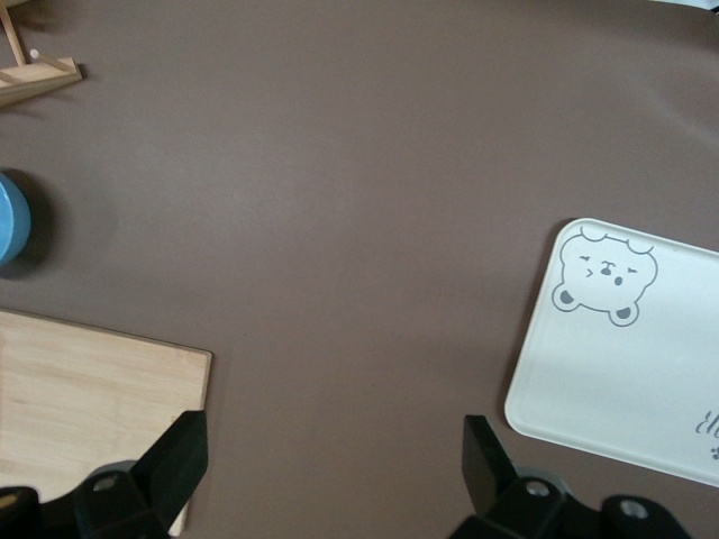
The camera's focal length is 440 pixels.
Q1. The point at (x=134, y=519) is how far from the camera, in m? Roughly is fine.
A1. 0.09 metres

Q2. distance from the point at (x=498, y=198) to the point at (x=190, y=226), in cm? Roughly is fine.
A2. 37 centimetres

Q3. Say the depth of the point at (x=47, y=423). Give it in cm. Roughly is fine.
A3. 54 centimetres

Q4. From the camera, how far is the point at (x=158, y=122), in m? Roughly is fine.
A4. 0.51 metres

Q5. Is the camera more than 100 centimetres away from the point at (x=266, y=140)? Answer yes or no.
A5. No

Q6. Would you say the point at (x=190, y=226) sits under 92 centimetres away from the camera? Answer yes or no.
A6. Yes

